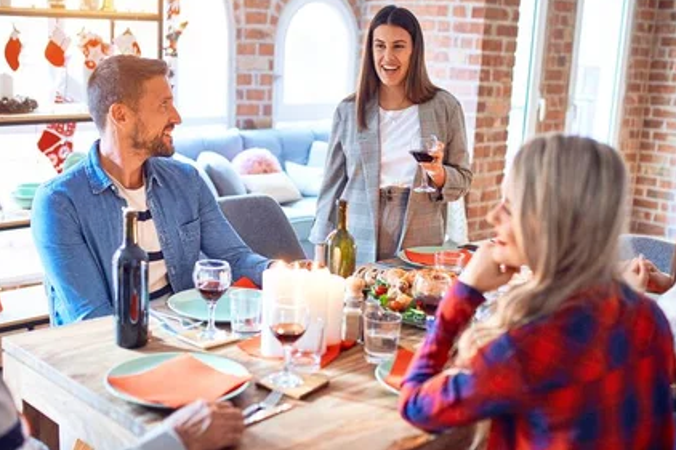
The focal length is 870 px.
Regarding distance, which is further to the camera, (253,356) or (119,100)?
(119,100)

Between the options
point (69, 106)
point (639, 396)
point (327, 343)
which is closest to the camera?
point (639, 396)

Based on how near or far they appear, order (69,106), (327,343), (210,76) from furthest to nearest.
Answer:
(210,76)
(69,106)
(327,343)

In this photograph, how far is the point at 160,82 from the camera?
2.35 metres

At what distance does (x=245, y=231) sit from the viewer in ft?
9.00

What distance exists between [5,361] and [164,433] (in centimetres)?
60

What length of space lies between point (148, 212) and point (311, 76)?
352 centimetres

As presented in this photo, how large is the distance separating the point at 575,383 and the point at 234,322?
2.74ft

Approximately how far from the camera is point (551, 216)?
1.22 m

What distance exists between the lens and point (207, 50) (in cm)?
513

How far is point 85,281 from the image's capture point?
2098 millimetres

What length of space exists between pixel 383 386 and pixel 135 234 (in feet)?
1.82

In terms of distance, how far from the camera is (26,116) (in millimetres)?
3562

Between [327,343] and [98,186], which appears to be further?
[98,186]

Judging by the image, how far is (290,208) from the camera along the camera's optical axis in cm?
479

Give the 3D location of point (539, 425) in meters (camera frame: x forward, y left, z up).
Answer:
(1.22, -0.28, -0.28)

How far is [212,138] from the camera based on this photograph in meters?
4.86

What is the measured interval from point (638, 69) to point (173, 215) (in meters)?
5.34

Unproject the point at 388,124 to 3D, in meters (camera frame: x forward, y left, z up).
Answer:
(3.07, -0.18, 0.35)

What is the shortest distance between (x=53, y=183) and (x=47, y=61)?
221cm

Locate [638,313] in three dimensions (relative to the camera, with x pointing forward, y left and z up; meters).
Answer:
(1.25, -0.43, -0.13)

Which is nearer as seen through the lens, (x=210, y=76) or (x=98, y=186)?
(x=98, y=186)

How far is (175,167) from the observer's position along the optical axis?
2.41 metres
